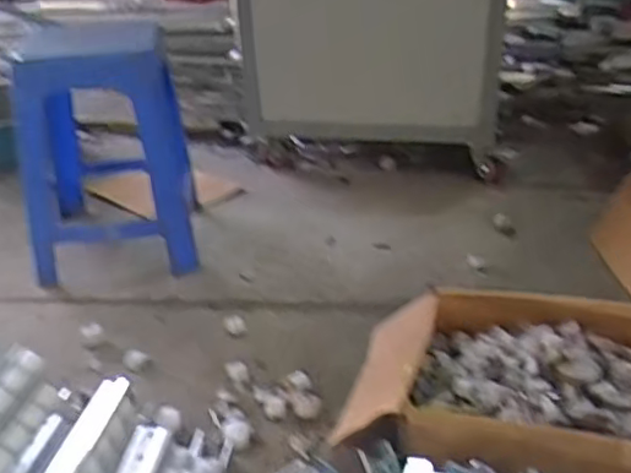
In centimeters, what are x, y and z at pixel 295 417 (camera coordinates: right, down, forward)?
(-2.9, 26.7, 105.2)

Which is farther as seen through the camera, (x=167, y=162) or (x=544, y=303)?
(x=167, y=162)

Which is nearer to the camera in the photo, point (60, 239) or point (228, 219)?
point (60, 239)

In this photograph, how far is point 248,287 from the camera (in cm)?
139.5

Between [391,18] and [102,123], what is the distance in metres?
0.997

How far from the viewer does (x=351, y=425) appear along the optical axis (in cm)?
96.1

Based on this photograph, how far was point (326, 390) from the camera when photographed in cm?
107.6

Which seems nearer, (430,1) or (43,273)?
(43,273)

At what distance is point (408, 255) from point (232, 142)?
2.768 feet

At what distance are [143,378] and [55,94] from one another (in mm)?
643

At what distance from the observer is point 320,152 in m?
2.029

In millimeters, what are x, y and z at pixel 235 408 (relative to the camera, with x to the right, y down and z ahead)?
(-121, 261, 1079)

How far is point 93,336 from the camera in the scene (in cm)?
124.1

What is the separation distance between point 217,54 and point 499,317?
199.1 centimetres

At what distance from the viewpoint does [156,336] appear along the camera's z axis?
49.36 inches

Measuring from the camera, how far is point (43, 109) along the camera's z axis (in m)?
1.405

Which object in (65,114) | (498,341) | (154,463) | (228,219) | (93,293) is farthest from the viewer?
(228,219)

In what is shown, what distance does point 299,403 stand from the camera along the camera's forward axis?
106.6cm

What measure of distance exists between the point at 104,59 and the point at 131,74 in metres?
0.058

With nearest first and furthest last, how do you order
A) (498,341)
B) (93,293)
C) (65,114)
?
(498,341) < (93,293) < (65,114)

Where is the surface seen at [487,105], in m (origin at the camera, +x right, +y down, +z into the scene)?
(0.437, -0.332, 1.821)

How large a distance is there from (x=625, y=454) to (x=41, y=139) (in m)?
1.167

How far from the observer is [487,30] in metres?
1.708
